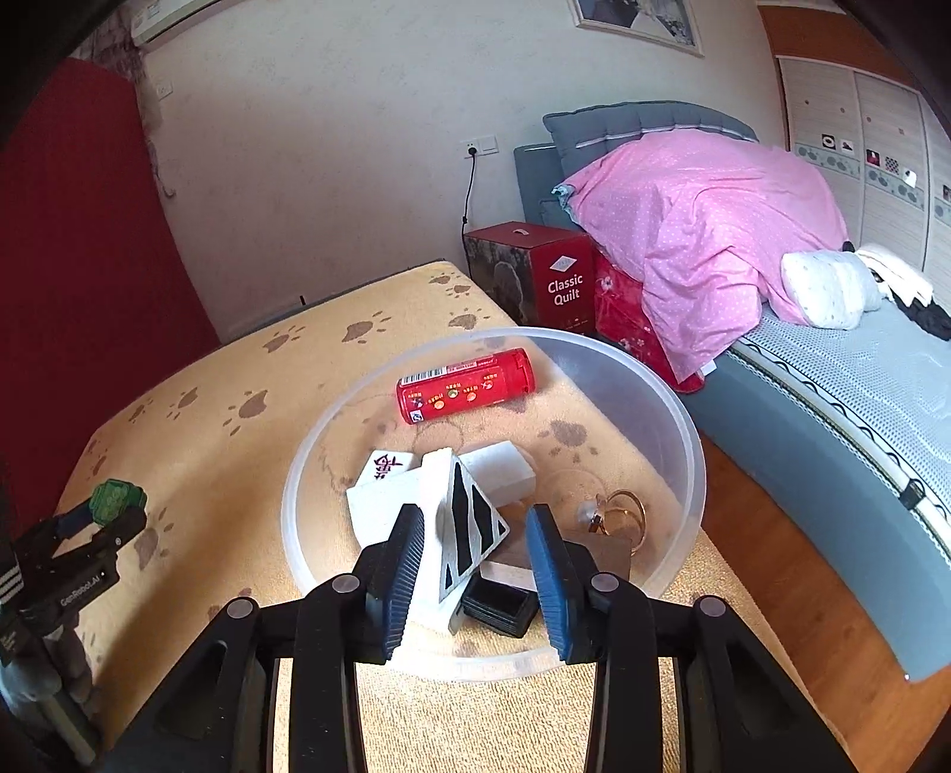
Looking at the red tube seen at (x=467, y=387) and the pink quilt seen at (x=702, y=238), what sits nearer the lens is the red tube.
Edge to edge, the red tube seen at (x=467, y=387) spans 3.1 cm.
The small black box seen at (x=500, y=607) has a depth from the camera of 13.1 cm.
In real life, the red tube seen at (x=467, y=387) is about 9.1 cm long.
